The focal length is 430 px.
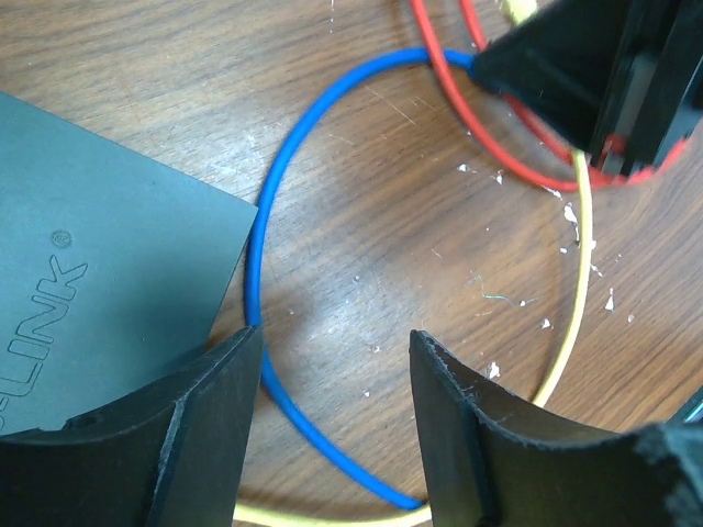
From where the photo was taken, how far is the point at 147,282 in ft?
0.474

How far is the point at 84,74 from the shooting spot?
0.157m

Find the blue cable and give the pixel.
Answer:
(255, 254)

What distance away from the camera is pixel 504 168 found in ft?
0.790

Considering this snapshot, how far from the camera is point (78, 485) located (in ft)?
0.165

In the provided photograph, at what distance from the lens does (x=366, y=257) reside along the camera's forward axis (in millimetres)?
206

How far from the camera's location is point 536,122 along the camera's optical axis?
0.247 m

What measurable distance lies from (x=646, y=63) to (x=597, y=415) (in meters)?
0.228

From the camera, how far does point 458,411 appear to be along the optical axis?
0.267 ft

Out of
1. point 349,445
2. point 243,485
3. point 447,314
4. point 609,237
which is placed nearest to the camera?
point 243,485

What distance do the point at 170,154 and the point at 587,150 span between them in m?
0.172

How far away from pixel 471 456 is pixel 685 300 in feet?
1.093

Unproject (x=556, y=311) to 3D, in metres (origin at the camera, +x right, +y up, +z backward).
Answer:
(0.121, -0.027, -0.261)

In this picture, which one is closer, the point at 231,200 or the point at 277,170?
the point at 231,200

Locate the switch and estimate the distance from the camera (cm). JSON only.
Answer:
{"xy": [99, 275], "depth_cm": 13.8}

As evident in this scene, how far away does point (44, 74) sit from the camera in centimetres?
15.2

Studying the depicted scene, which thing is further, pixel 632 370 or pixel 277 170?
pixel 632 370

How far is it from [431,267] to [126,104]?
153 mm

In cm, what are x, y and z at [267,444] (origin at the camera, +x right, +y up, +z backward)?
(-4.0, -7.8, -18.9)
